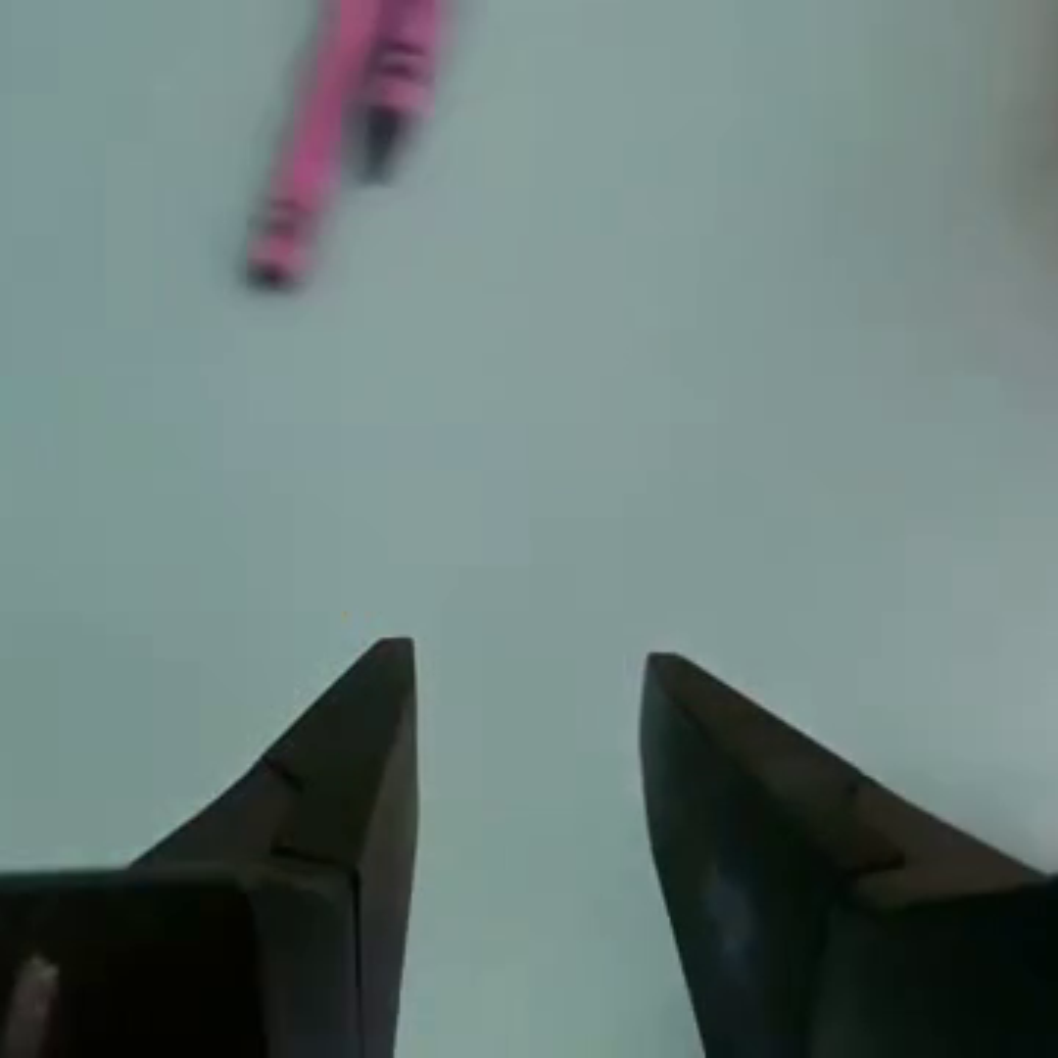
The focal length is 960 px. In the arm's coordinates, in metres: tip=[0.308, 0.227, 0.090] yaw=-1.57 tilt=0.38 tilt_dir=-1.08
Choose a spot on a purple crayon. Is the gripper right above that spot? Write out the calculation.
Purple crayon: pixel (301, 192)
Going straight down, the gripper lands at: (355, 548)
Gap right in the picture ≈ -0.010 m
Gap up in the picture ≈ 0.067 m
Picture right, in the arm's axes = (cos(yaw), sin(yaw)) = (cos(-1.57), sin(-1.57)) = (0.001, -1.000)
Picture up, in the arm's axes = (-sin(yaw), cos(yaw)) = (1.000, 0.001)
Move = gap right × picture right + gap up × picture up = -0.010 × (0.001, -1.000) + 0.067 × (1.000, 0.001) = (0.067, 0.010) m
New position = tip + move = (0.308, 0.227) + (0.067, 0.010) = (0.375, 0.237) m
Distance to move = √(0.067² + 0.010²) = 0.068 m
Lined up (within 0.02 m)? 0.068 ≥ 0.02, so no
